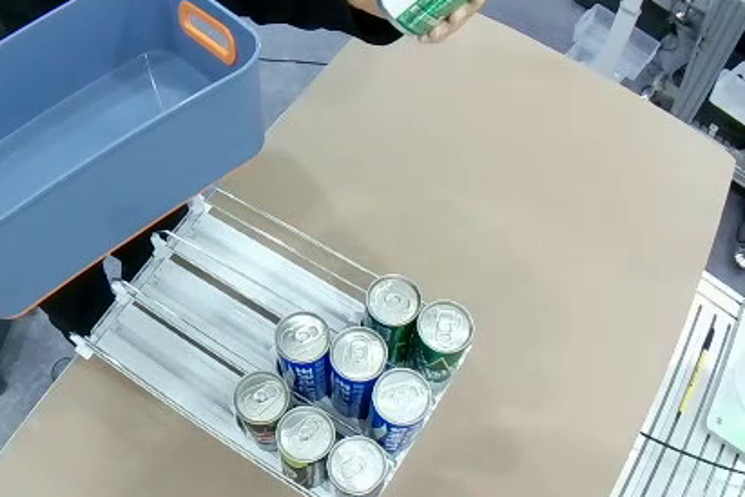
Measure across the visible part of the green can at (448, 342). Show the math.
Actual span ~ 5.2 cm
Edges: (414, 336), (469, 347)
Span in the image = sqrt((469 - 414)**2 + (347 - 336)**2) = 56 px
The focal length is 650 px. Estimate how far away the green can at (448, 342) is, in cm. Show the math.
Distance = focal length * actual span / span in the image = 650 * 5.2 / 56 = 60.4 cm
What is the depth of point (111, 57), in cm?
54.7
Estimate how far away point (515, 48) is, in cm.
88.9
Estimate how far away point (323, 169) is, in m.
0.817
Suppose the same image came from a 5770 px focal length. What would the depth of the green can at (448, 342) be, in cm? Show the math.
Distance = focal length * actual span / span in the image = 5770 * 5.2 / 56 = 535.8 cm
